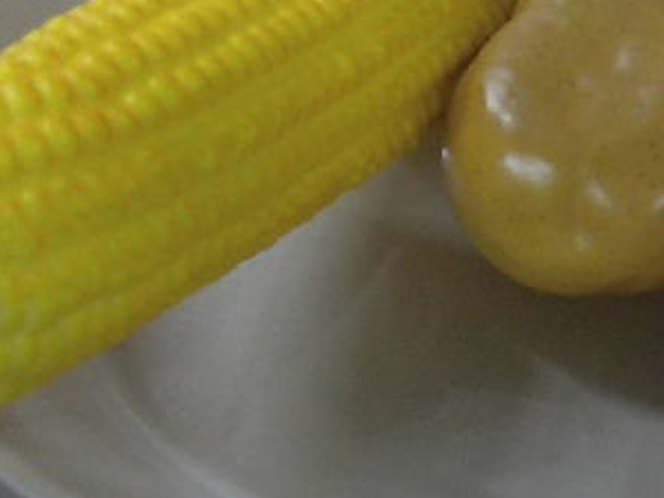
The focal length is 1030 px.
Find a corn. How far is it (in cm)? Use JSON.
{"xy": [25, 214], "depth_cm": 14.0}
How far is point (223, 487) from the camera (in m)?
0.199
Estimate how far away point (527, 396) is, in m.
0.204
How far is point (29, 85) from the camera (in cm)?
14.7
